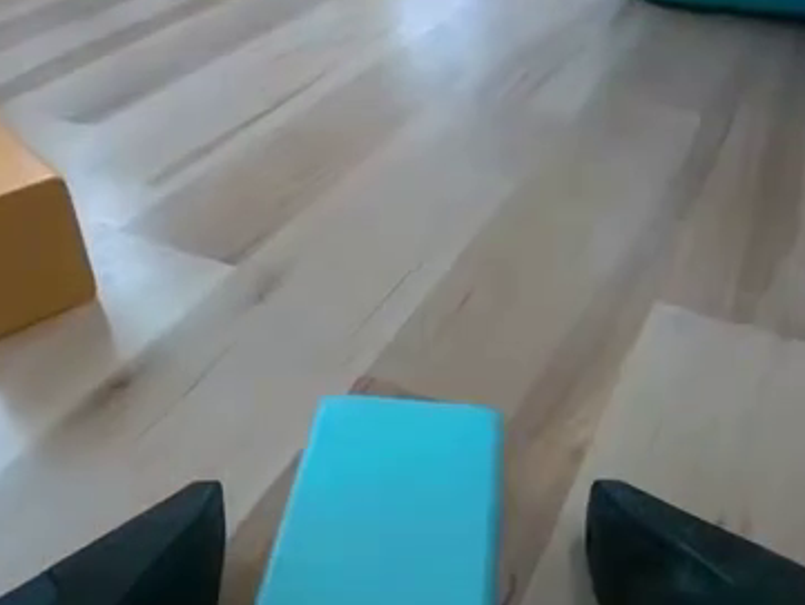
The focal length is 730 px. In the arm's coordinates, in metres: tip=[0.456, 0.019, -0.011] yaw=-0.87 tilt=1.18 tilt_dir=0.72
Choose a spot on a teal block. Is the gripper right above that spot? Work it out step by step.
Teal block: pixel (377, 574)
Spot straight below the gripper: (414, 519)
Gap right in the image ≈ -0.006 m
Gap up in the image ≈ -0.016 m
Image right, in the arm's axes = (cos(yaw), sin(yaw)) = (cos(-0.87), sin(-0.87)) = (0.645, -0.764)
Image up, in the arm's axes = (-sin(yaw), cos(yaw)) = (0.764, 0.645)
Move = gap right · image right + gap up · image up = -0.006 · (0.645, -0.764) + (-0.016) · (0.764, 0.645) = (-0.016, -0.006) m
Target = tip + move = (0.456, 0.019) + (-0.016, -0.006) = (0.440, 0.013) m
Distance to move = √((-0.016)² + (-0.006)²) = 0.017 m
Lined up (within 0.02 m)? 0.017 < 0.02, so yes
